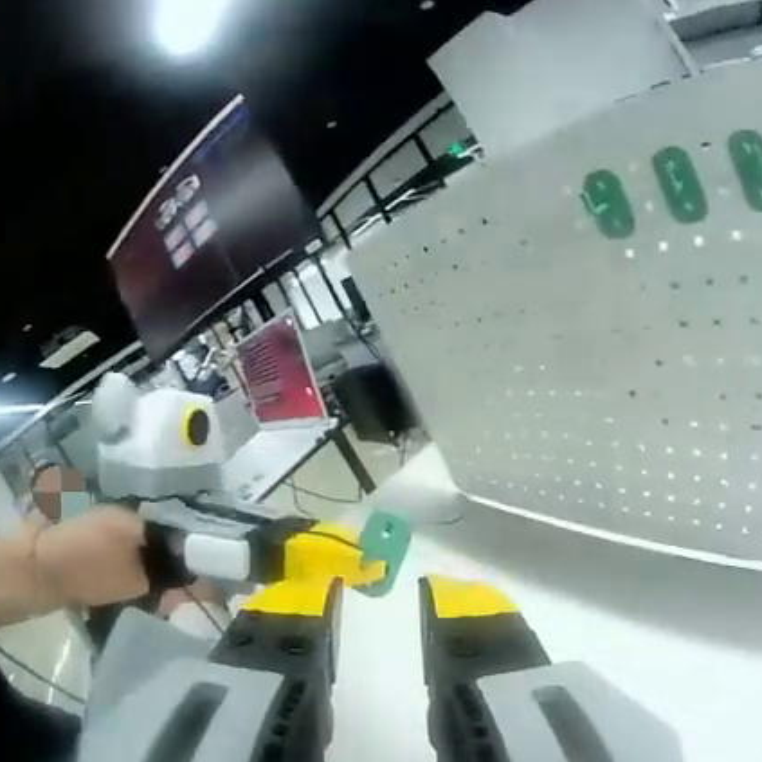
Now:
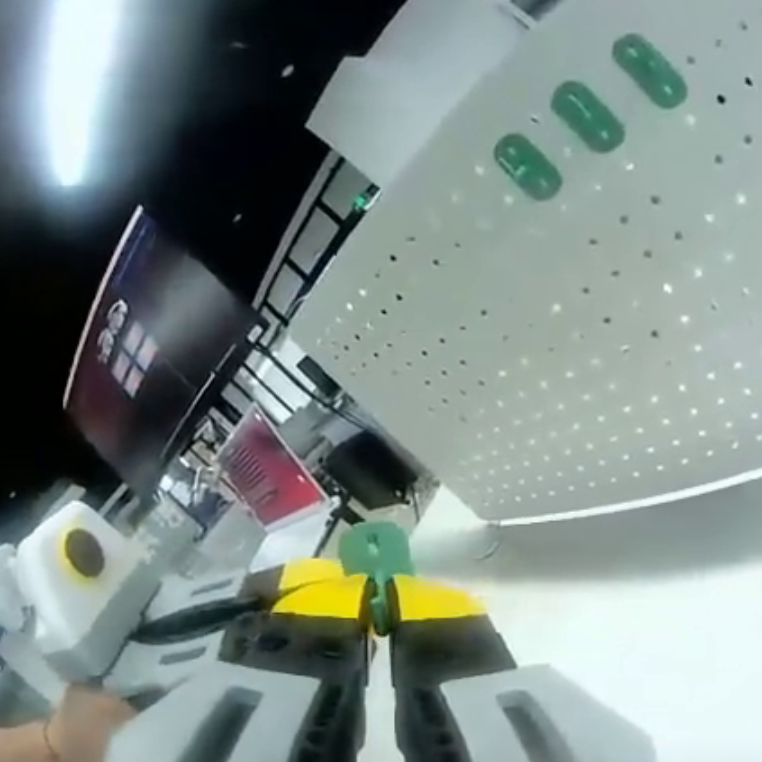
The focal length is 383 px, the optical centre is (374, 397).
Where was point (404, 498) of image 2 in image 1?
[395, 439]
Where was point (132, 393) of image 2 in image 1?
[177, 265]
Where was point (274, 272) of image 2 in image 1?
[349, 186]
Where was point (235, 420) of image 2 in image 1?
[266, 317]
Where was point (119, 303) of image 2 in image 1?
[193, 178]
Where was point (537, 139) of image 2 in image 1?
[627, 184]
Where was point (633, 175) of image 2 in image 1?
[699, 252]
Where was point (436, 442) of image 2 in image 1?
[442, 404]
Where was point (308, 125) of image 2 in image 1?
[430, 61]
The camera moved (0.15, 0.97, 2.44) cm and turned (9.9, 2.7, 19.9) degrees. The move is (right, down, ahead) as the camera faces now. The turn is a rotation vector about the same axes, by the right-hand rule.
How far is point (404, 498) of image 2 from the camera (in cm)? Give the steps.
Match in image 1: (395, 439)
Lens distortion: small
With the camera's turn undone = (395, 439) rotated by (-9.9, -2.7, -19.9) degrees = (403, 499)
Shift in x = 403 - 404 = -1 px, too small to triangulate
Depth by eye ≈ 263.9 cm
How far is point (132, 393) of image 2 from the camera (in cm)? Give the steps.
Match in image 1: (177, 265)
Lens distortion: too large to triangulate
Depth by eye ≈ 68.5 cm
